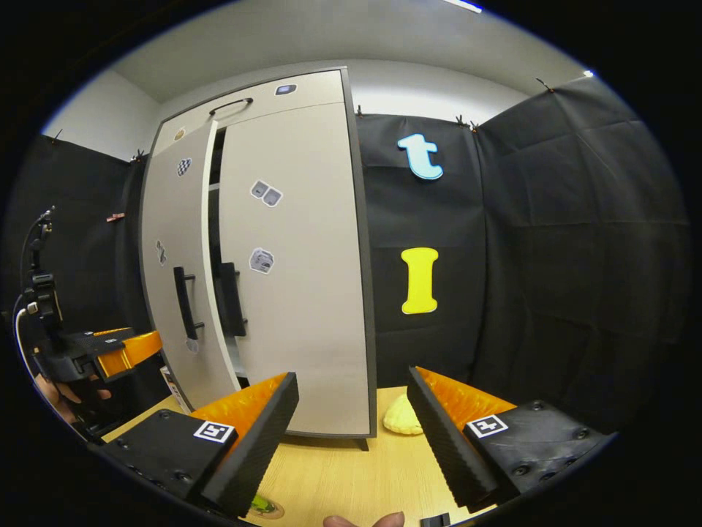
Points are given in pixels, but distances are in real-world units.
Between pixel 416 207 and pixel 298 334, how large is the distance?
2.778ft

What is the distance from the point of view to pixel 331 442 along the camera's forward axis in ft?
1.59

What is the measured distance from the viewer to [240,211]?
0.39 metres

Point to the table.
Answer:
[330,475]

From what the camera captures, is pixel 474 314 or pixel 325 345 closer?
pixel 325 345

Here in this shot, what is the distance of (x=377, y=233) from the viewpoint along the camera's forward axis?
39.17 inches

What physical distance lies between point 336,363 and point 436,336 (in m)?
0.78

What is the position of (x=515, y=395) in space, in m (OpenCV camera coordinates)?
(0.743, 0.658, 0.690)

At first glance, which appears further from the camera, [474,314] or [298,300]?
[474,314]

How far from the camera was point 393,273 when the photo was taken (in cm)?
100.2

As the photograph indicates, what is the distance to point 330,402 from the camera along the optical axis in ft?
1.34

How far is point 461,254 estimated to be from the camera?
3.353 feet

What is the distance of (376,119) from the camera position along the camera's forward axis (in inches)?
40.40

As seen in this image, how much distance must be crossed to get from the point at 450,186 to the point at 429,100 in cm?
73.7

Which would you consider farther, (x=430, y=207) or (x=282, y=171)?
(x=430, y=207)

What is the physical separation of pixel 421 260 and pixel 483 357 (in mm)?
661

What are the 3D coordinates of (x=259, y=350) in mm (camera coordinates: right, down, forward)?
(-176, 190, 403)

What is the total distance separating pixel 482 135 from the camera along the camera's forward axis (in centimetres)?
96.1
